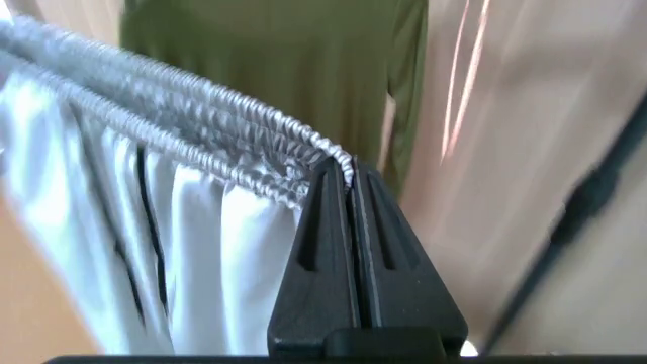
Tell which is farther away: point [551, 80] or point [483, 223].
point [483, 223]
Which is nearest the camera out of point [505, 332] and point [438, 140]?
point [438, 140]
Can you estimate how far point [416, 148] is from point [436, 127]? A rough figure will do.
6 centimeters
